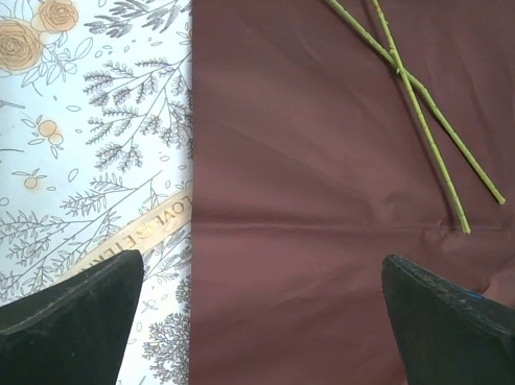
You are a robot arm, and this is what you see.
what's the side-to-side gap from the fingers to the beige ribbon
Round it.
Left: 0.09 metres.

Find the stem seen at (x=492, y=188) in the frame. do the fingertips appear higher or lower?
Lower.

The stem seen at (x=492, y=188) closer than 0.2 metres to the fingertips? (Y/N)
N.

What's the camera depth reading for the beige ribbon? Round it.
About 0.32 metres.

